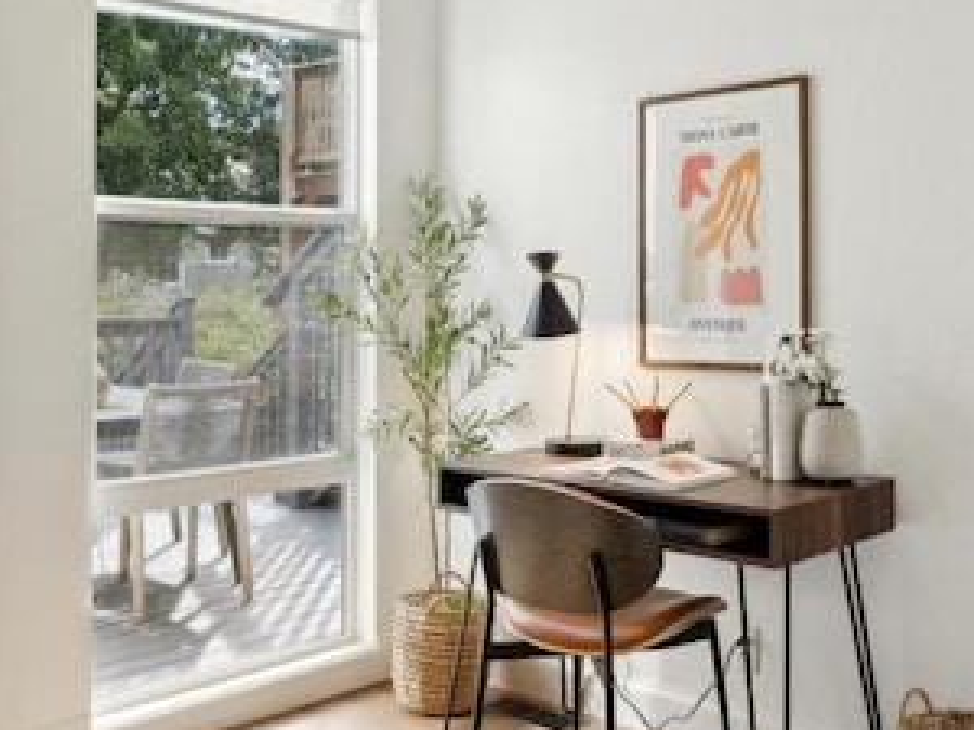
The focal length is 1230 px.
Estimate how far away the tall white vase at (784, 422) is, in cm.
295.9
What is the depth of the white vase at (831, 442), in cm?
288.3
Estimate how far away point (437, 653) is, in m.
3.650
